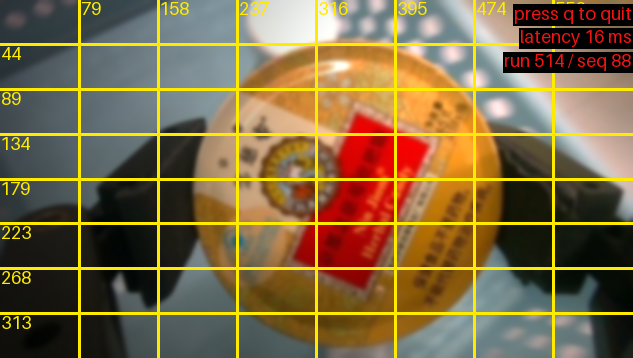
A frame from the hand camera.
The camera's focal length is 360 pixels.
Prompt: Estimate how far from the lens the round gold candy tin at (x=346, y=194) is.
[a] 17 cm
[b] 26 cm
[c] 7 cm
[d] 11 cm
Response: [c] 7 cm

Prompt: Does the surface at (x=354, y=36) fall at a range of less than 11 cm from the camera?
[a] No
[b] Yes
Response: [a] No

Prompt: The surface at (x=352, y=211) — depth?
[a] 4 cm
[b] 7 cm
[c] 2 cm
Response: [b] 7 cm

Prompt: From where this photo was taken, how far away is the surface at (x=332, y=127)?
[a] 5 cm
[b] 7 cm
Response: [b] 7 cm

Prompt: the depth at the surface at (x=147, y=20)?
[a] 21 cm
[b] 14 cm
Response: [a] 21 cm

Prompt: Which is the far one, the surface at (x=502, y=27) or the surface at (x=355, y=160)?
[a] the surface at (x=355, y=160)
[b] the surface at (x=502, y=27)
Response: [b] the surface at (x=502, y=27)

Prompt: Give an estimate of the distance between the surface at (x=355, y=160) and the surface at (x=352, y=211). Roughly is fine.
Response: 1 cm

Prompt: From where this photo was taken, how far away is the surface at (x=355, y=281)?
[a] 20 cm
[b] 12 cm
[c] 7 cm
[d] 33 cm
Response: [c] 7 cm

